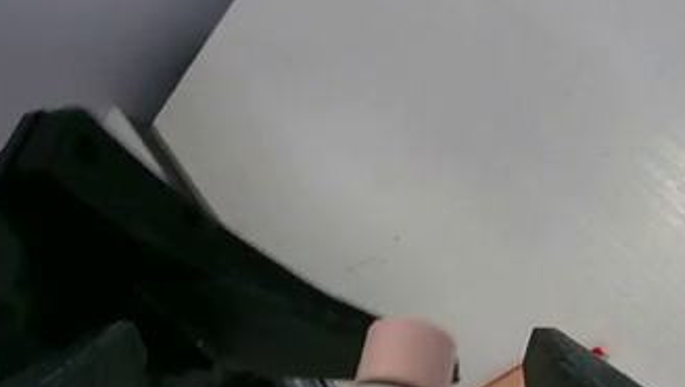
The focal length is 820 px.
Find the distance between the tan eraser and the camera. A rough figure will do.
Approx. 206 mm.

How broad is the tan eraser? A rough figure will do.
Approx. 23 mm.

